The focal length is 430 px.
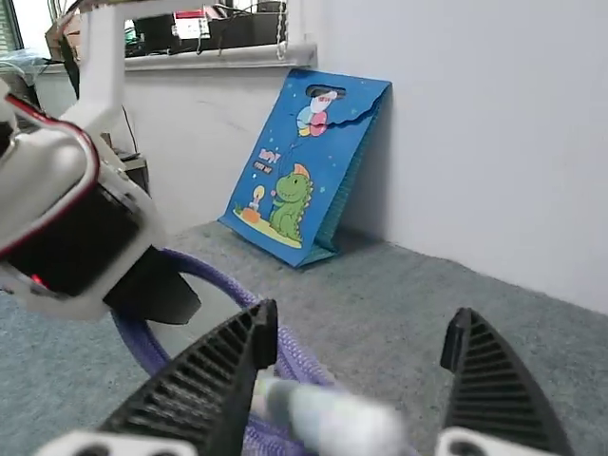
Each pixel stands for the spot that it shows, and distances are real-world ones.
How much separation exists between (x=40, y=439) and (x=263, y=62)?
0.59 meters

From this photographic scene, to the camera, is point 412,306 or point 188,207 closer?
point 412,306

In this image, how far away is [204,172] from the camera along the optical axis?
0.96 meters

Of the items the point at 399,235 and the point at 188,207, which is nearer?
the point at 399,235

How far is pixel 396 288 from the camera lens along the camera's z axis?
496 millimetres

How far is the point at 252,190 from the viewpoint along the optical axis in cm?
63.6

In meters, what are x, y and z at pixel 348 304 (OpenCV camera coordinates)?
(0.038, 0.083, 0.471)

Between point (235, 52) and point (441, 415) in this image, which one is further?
point (235, 52)

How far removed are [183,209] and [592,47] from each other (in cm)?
92.1

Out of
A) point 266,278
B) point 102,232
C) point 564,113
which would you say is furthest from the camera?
point 266,278

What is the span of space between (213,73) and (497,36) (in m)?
0.57

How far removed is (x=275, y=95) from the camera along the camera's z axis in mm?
730

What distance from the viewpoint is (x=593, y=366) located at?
14.60 inches

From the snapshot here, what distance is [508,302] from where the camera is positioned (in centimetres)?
46.3

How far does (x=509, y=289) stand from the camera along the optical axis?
48.7cm

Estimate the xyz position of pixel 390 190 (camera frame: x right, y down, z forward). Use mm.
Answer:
(107, -53, 589)

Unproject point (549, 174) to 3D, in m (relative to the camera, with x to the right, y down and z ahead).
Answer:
(0.241, -0.056, 0.439)

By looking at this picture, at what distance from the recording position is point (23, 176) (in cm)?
12.3

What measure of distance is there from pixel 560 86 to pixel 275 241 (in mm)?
366

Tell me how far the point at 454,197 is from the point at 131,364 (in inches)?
15.63

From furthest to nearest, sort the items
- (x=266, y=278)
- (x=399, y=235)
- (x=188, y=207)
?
(x=188, y=207) → (x=399, y=235) → (x=266, y=278)

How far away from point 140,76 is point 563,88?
3.192ft

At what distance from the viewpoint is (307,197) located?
22.22 inches
